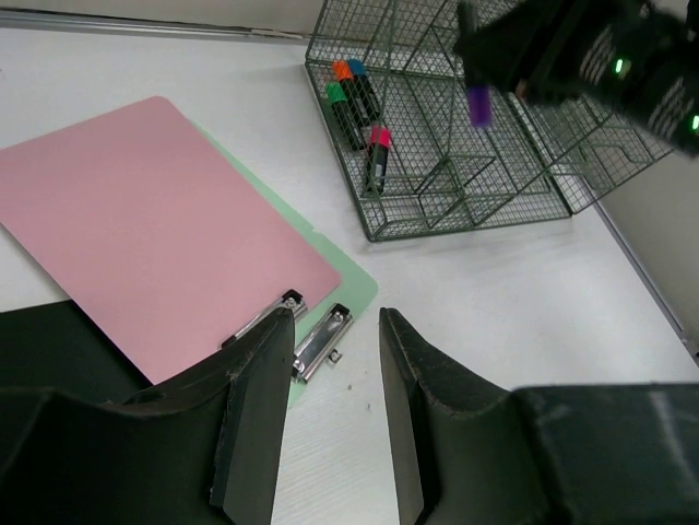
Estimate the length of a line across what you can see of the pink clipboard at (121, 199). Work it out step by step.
True size ≈ 27.5 cm
Endpoints: (55, 131), (243, 325)
Size in pixels = √((243 - 55)² + (325 - 131)²) = 270 px
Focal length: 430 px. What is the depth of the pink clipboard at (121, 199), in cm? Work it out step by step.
Distance from the camera = focal length × true size / size in pixels = 430 × 27.5 / 270 = 43.8 cm
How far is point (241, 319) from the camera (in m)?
0.412
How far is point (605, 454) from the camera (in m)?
0.031
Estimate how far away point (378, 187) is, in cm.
54.7
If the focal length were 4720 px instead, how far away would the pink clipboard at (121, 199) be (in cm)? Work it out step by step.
Distance from the camera = focal length × true size / size in pixels = 4720 × 27.5 / 270 = 480.7 cm
